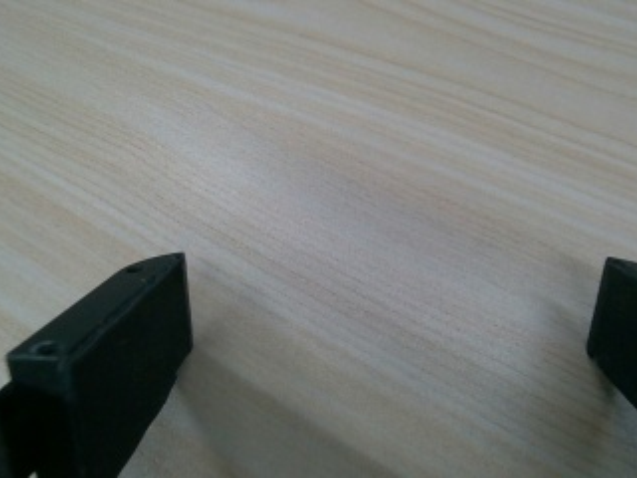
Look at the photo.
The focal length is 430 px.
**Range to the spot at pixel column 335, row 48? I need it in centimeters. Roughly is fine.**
about 14 cm

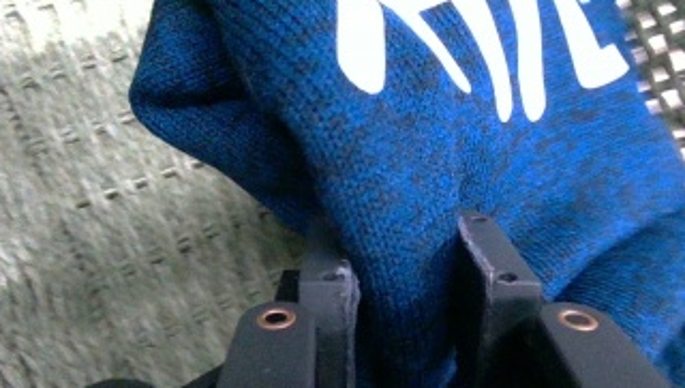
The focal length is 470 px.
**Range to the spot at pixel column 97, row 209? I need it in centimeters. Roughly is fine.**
about 17 cm

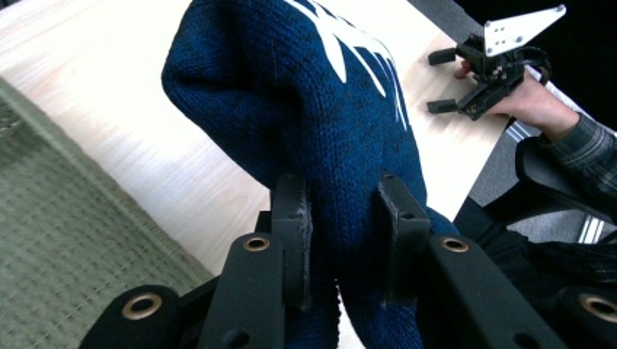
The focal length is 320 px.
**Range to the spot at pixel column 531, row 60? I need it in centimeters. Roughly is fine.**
about 39 cm

